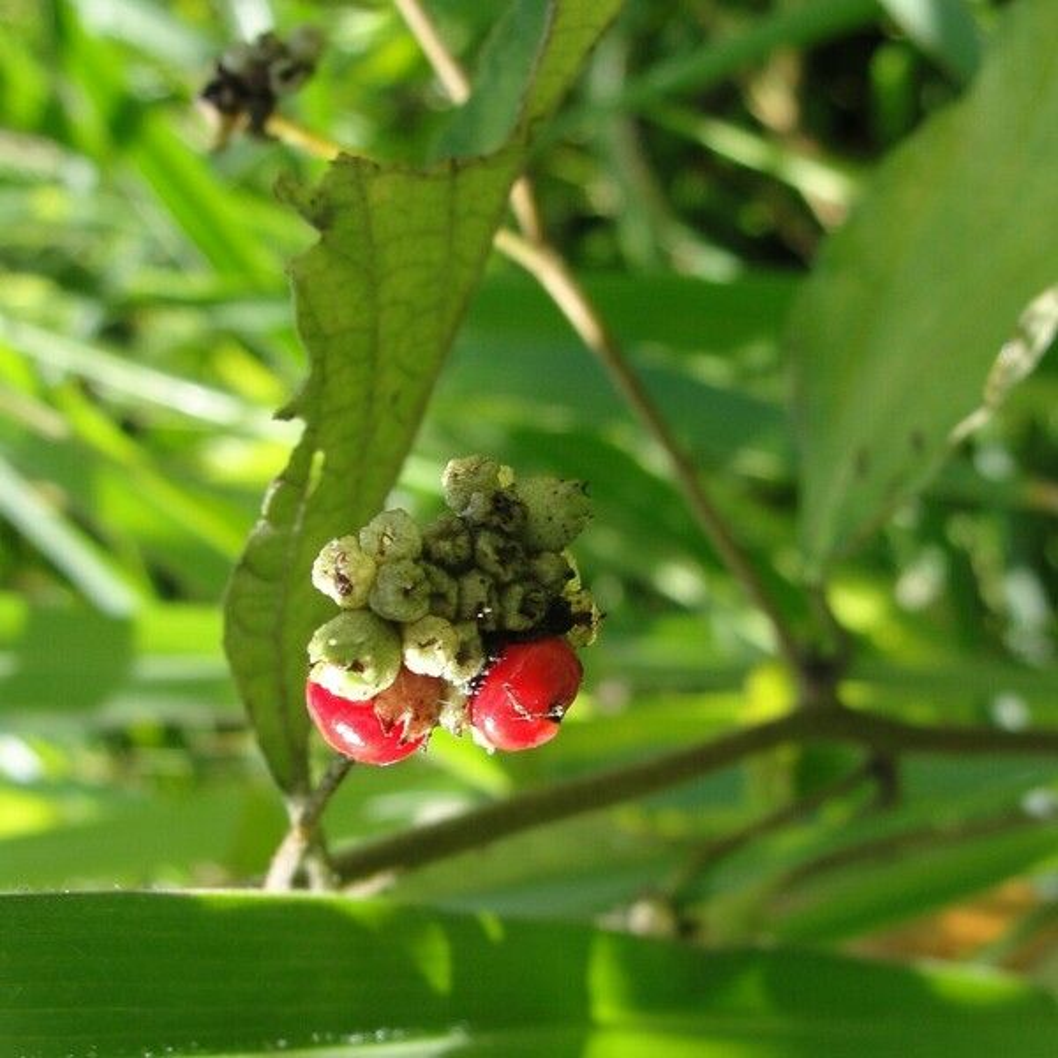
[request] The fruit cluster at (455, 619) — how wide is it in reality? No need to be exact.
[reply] 14 mm.
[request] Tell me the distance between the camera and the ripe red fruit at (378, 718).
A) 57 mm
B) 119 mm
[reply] B)
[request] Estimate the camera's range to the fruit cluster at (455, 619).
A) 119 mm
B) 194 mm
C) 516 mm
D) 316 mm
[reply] A)
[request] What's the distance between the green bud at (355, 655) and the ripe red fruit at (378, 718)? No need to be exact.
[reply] 4 mm.
